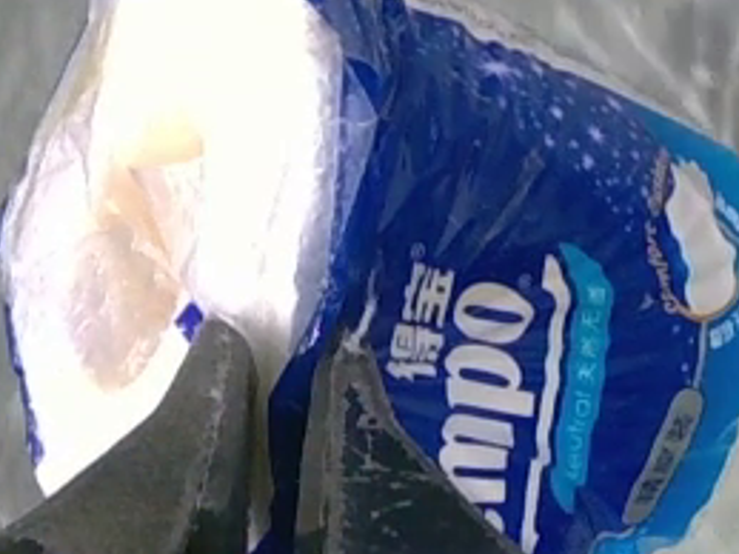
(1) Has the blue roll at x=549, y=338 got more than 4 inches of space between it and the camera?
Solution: Yes
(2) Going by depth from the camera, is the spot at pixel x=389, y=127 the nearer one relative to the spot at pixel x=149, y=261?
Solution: Yes
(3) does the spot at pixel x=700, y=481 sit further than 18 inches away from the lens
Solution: No
